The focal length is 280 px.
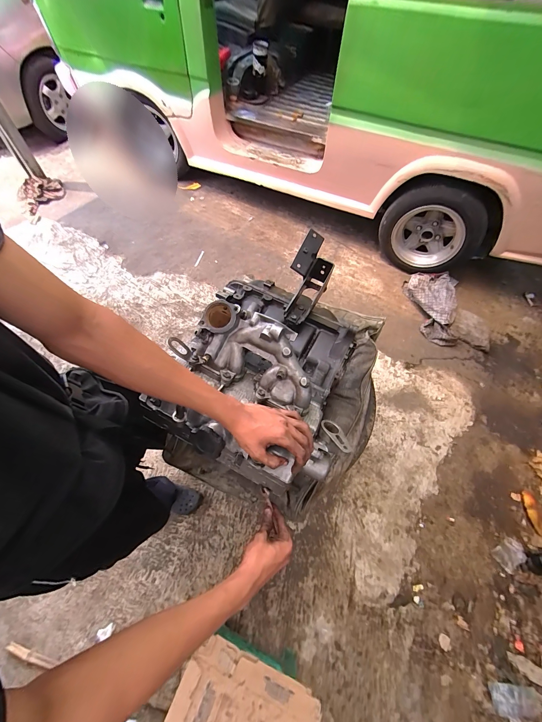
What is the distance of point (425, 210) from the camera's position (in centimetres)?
140.1

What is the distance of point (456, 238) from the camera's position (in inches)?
56.02

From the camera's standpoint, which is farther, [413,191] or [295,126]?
[295,126]

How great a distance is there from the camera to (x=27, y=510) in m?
0.268

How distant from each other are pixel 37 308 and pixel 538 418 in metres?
1.768

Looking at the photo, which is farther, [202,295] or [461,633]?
[202,295]

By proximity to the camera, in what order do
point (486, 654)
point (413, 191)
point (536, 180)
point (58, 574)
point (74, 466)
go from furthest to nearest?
point (413, 191) > point (536, 180) > point (486, 654) > point (58, 574) > point (74, 466)

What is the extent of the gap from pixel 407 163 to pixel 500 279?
2.855ft

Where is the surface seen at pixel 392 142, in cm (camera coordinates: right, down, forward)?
(54.4, -98.0, 125.7)

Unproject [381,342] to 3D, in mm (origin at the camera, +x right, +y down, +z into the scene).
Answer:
(575, -95, 1460)

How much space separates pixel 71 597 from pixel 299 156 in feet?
7.464

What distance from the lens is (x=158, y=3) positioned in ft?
4.187

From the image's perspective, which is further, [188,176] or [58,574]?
[188,176]

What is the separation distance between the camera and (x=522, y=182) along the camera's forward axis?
114.9 cm

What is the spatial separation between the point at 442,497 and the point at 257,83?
97.05 inches

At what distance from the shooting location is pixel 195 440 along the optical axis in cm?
48.7

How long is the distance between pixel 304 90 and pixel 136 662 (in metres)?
2.357

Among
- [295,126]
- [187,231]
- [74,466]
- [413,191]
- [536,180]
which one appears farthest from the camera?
[187,231]

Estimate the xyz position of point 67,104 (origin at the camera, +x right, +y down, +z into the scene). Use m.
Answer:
(-1.326, -1.673, 1.823)

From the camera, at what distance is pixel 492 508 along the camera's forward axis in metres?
1.117

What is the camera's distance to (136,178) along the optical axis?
187.1 cm

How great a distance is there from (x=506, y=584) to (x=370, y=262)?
1.585 m

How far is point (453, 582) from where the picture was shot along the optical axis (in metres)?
1.009
